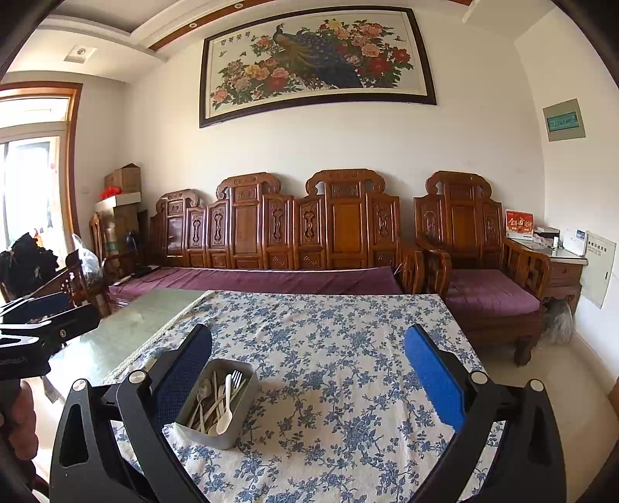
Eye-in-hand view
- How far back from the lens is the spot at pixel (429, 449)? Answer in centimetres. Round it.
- ~28 centimetres
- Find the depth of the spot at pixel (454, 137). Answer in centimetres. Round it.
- ~126 centimetres
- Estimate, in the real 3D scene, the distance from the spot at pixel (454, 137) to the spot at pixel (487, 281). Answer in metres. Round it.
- ~0.99 metres
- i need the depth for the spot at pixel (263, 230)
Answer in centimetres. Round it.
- ~164 centimetres
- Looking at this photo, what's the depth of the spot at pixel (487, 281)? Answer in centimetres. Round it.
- ~109 centimetres
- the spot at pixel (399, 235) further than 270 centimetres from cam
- no
